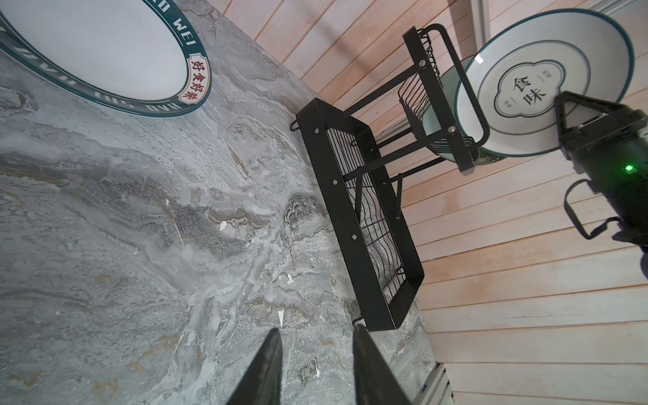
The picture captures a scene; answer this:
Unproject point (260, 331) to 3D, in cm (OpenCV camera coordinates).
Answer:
(-6.7, 13.4, 26.5)

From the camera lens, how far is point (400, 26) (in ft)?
1.73

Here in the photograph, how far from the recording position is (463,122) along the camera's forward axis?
12.29 inches

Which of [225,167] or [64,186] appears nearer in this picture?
[64,186]

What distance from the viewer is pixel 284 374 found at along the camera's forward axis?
27.1 centimetres

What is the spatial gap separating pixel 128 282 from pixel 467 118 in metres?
0.42

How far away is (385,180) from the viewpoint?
0.62 meters

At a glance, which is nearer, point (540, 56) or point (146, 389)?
point (146, 389)

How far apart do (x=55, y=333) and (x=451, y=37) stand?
83.3 centimetres

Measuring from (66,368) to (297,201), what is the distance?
0.30 metres

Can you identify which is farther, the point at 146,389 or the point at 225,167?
the point at 225,167

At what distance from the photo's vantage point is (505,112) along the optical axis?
384 mm

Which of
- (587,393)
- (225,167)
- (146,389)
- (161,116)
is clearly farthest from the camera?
(587,393)

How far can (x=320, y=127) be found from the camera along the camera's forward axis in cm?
40.5

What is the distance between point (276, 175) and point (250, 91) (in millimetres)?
147

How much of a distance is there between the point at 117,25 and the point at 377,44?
509 mm

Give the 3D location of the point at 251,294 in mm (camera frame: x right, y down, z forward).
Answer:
(-79, 96, 273)

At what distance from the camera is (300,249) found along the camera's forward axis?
36.1 cm

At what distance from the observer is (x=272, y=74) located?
46.5 cm

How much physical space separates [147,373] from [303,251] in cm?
22.5

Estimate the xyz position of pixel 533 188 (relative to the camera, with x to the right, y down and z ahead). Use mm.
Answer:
(585, -53, 616)

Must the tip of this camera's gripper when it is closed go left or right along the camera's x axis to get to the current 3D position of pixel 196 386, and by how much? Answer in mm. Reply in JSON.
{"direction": "left", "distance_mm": 107}

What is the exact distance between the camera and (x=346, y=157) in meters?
0.56

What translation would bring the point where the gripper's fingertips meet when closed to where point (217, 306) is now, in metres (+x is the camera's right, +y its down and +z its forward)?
(-0.104, 0.044, 0.144)

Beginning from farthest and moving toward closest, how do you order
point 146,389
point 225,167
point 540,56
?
point 540,56
point 225,167
point 146,389

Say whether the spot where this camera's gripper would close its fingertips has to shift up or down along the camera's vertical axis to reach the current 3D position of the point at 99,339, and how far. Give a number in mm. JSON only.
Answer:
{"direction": "down", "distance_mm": 39}

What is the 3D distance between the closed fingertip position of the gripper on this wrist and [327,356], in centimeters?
28.4
